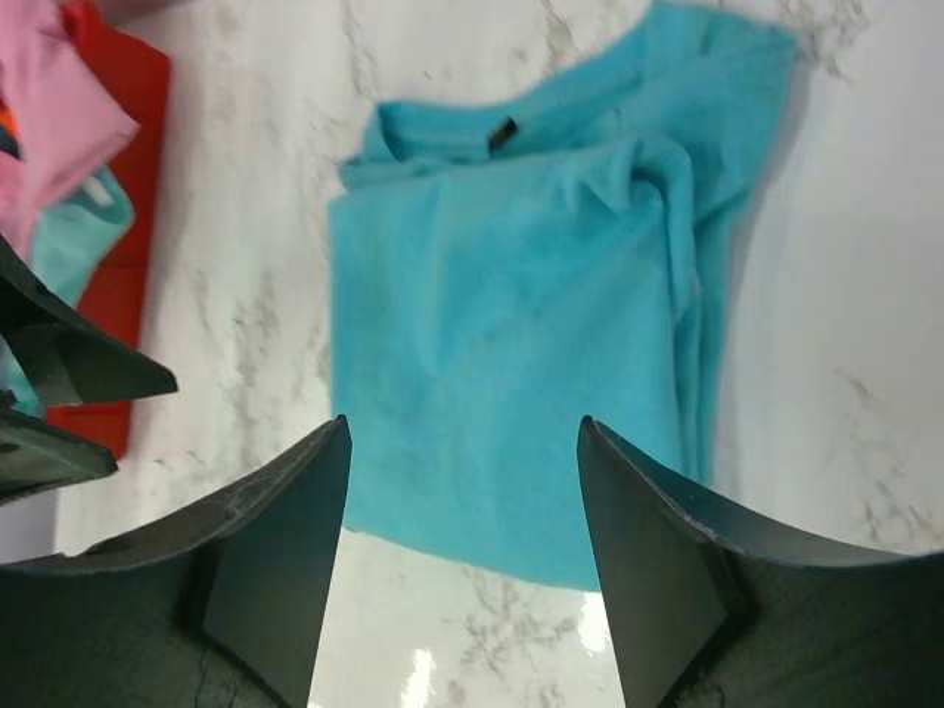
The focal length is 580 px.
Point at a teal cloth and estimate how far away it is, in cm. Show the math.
Location: (528, 286)
Endpoints: (476, 564), (576, 66)
Apparent size = √((576 - 476)² + (564 - 66)²) = 508 px
Real size ≈ 22.8 cm
Distance from the camera = focal length × real size / apparent size = 580 × 22.8 / 508 = 26.0 cm
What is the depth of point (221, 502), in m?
0.09
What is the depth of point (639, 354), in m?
0.21
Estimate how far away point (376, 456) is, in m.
0.30
